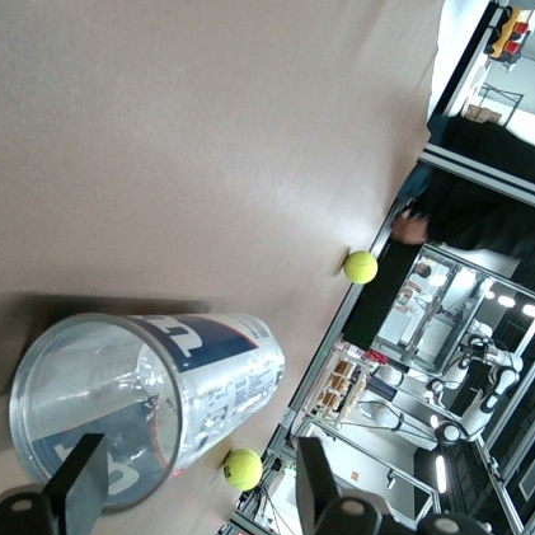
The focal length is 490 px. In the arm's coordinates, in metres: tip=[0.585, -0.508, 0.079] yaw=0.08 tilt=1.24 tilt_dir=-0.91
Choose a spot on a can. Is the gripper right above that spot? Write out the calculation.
Can: at (191, 374)
Spot straight below the gripper: (35, 367)
Gap right in the image: about 0.029 m
Gap up in the image: about -0.001 m
Image right, in the arm's axes = (cos(yaw), sin(yaw)) = (cos(0.08), sin(0.08)) = (0.997, 0.080)
Image up, in the arm's axes = (-sin(yaw), cos(yaw)) = (-0.080, 0.997)
Move = gap right * image right + gap up * image up = 0.029 * (0.997, 0.080) + (-0.001) * (-0.080, 0.997) = (0.029, 0.001) m
Goal = tip + move = (0.585, -0.508) + (0.029, 0.001) = (0.614, -0.507) m
Length of the move = sqrt(0.029^2 + 0.001^2) = 0.029 m
Lined up (within 0.02 m)? 0.029 >= 0.02, so no
